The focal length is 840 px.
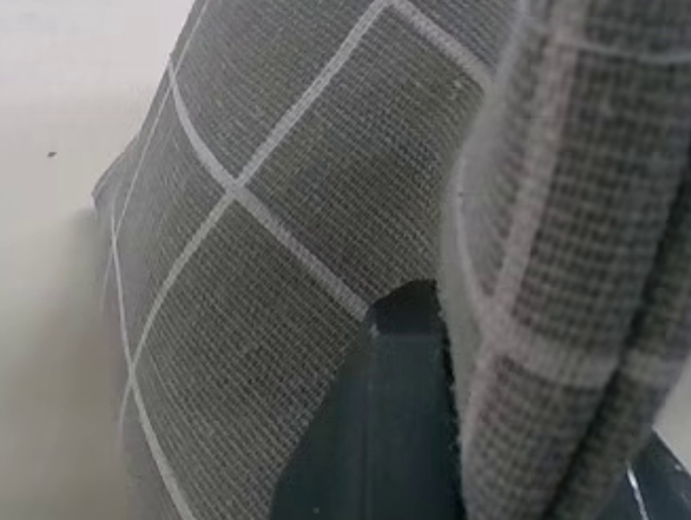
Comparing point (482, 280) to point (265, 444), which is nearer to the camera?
point (482, 280)

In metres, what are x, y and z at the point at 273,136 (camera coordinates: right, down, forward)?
(-0.010, -0.017, 0.112)

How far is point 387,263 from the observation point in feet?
0.34

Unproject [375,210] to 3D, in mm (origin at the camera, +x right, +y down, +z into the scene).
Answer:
(4, -6, 105)

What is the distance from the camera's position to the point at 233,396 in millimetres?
109

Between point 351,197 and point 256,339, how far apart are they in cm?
2.2

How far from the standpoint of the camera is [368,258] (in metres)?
0.10

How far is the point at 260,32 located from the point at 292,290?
3.8 centimetres

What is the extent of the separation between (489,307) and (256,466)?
0.06 meters

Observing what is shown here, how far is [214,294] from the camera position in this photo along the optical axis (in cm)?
11.4

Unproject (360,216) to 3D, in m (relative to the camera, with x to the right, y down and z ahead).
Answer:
(0.002, -0.005, 0.105)

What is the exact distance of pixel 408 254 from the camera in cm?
10.2

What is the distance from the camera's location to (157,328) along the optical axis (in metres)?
0.12

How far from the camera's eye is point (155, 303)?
12.2 cm

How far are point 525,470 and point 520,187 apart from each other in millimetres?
19

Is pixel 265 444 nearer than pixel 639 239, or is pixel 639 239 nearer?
pixel 639 239

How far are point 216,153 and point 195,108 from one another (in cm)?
1.1

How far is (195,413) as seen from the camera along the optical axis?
0.367 ft

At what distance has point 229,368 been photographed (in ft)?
0.36
